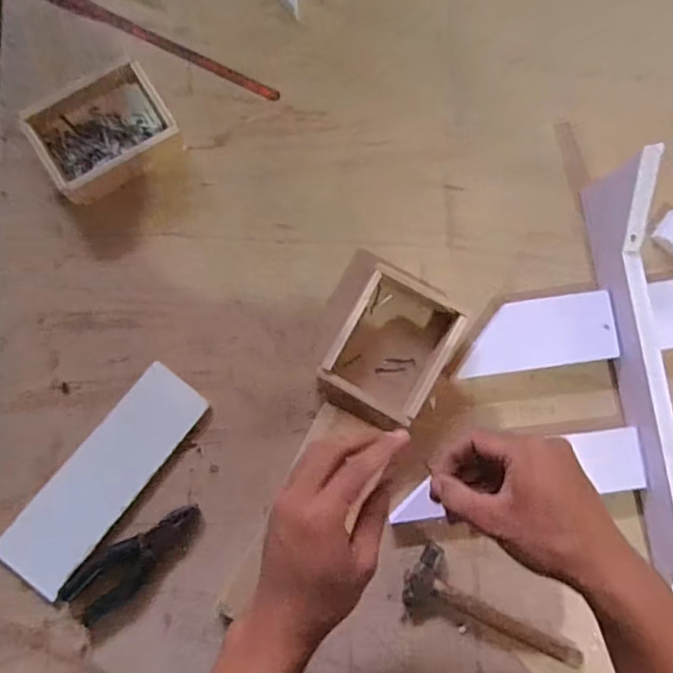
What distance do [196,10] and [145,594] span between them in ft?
2.013

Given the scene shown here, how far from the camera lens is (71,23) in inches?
22.98

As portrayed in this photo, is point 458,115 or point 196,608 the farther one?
point 458,115

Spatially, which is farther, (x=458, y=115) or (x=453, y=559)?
(x=458, y=115)

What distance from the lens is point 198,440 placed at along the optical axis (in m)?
0.555

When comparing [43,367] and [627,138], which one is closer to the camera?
[43,367]

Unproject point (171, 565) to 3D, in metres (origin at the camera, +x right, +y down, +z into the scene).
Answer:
(-0.164, 0.228, 0.543)

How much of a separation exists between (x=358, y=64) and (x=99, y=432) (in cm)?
47.5

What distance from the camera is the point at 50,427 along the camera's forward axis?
533mm

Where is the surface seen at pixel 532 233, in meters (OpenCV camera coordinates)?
(0.212, -0.111, 0.607)

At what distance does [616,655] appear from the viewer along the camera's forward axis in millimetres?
356

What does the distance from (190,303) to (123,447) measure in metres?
0.156

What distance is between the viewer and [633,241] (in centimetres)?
55.3

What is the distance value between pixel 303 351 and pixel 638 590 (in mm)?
345

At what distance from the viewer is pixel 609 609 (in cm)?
33.9

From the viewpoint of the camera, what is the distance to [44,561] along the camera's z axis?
0.520 meters

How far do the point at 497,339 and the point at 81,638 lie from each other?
0.510m

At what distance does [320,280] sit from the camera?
0.582 metres

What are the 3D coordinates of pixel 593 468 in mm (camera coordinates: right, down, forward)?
(276, 142, 604)

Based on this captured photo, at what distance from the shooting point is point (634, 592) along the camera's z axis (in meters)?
0.335

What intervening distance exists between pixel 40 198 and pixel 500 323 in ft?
1.571
